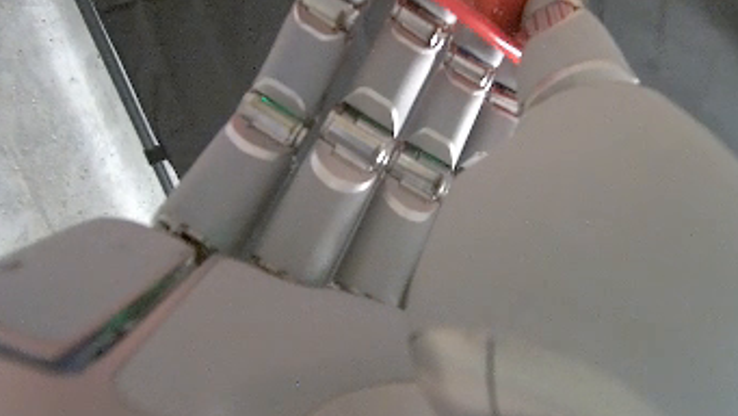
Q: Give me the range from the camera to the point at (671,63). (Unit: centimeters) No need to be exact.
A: Its depth is about 79 centimeters.
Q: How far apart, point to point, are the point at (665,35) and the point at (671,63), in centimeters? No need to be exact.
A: approx 5 centimeters
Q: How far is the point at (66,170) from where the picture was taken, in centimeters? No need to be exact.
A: Looks like 72 centimeters.
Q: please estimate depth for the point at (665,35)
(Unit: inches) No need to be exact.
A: The point at (665,35) sits about 30 inches away.
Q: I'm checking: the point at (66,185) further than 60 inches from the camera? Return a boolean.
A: False
